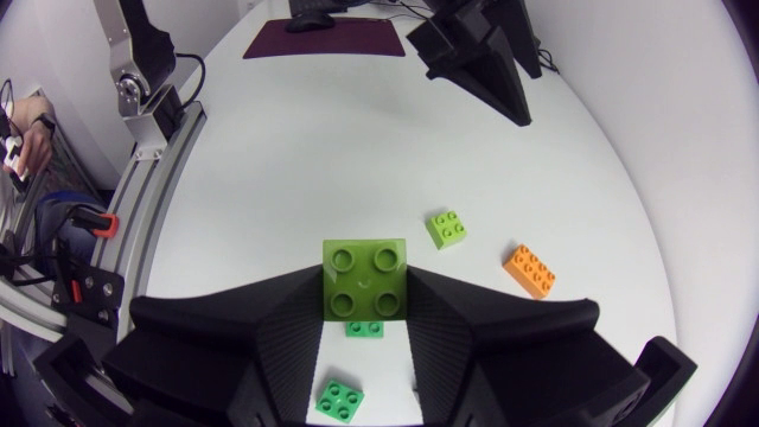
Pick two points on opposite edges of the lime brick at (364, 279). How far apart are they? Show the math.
True size: about 3.0 cm
Opposite edges: (364, 240), (365, 321)
Size in the image = sqrt((365 - 364)^2 + (321 - 240)^2) = 81 px
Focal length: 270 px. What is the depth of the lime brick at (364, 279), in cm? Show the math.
Distance = focal length * true size / size in the image = 270 * 3.0 / 81 = 10.0 cm
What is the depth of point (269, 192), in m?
0.299
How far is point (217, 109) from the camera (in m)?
0.376
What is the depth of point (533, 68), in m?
0.192
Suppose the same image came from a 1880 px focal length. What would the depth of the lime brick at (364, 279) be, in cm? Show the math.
Distance = focal length * true size / size in the image = 1880 * 3.0 / 81 = 69.6 cm
